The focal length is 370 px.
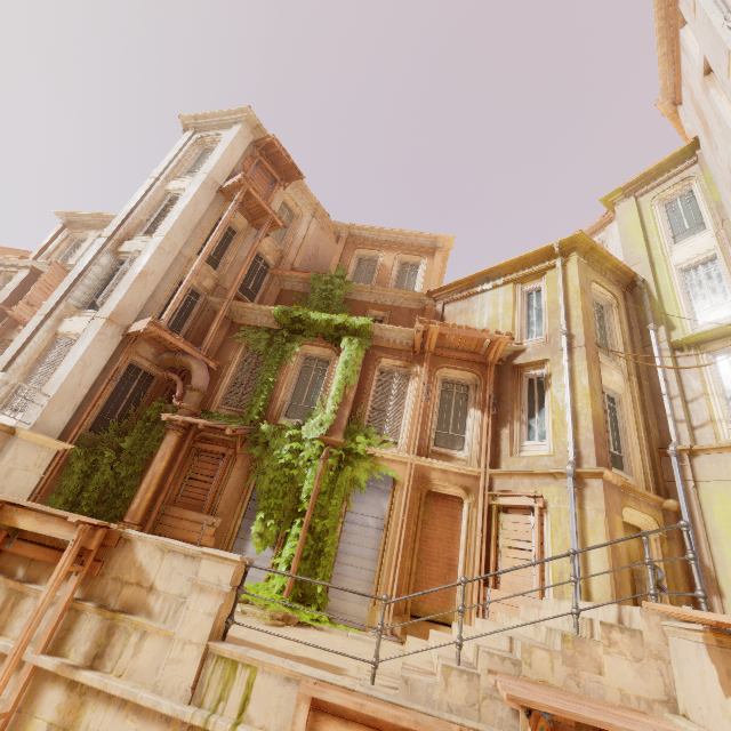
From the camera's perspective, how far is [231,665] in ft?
15.8

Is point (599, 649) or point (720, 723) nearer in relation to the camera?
point (720, 723)

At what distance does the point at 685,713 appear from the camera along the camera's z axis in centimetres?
403

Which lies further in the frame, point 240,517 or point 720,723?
point 240,517

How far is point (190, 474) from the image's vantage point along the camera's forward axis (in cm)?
1158

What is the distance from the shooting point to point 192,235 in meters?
14.6

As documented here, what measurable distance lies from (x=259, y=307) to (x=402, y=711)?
40.6 ft

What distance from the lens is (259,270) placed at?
17875mm

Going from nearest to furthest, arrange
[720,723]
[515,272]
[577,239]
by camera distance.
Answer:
1. [720,723]
2. [577,239]
3. [515,272]

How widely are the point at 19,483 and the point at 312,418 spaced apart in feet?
25.5

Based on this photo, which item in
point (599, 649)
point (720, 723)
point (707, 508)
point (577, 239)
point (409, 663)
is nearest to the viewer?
point (720, 723)

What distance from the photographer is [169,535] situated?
34.4 feet

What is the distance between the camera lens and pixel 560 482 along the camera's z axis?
953 cm

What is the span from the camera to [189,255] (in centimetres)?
1434

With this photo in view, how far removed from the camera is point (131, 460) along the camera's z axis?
1118 centimetres

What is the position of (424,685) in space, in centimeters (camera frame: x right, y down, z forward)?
(73, 395, 451)

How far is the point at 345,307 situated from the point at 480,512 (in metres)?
10.8

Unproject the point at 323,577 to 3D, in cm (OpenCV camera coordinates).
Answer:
(-112, 567, 979)

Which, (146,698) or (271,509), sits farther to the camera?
(271,509)

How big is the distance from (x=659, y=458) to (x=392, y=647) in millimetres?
9258

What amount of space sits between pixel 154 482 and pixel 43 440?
3.02 metres

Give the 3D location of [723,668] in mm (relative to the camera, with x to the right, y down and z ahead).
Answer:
(3460, 2930, 3531)

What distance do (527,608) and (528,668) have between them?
371 cm
